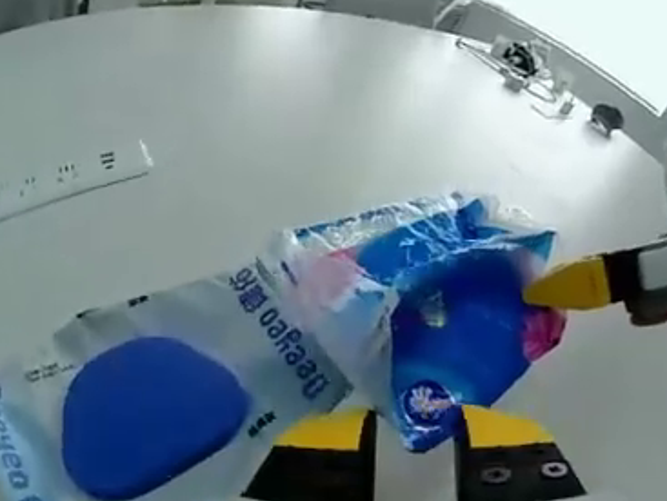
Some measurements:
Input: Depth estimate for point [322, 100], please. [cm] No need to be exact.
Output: 49 cm
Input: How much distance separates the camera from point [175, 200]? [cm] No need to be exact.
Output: 29 cm
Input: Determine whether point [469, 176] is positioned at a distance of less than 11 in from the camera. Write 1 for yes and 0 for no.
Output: 0
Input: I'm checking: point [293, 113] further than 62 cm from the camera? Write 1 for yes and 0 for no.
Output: 0
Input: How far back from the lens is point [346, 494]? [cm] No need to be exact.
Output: 7 cm
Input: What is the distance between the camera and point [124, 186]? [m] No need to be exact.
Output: 0.29 m
